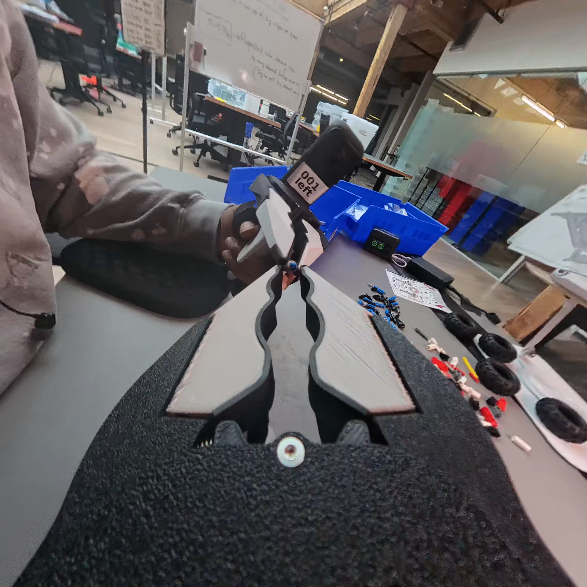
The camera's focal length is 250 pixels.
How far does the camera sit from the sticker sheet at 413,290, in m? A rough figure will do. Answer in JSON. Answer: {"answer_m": 0.54}
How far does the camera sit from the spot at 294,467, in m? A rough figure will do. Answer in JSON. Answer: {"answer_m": 0.05}
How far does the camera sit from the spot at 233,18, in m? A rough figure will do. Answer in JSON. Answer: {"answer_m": 1.74}
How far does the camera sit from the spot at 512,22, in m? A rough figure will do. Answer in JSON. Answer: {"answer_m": 3.54}
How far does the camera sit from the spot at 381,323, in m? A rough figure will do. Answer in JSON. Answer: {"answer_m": 0.09}
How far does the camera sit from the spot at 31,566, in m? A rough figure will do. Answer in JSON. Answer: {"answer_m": 0.04}
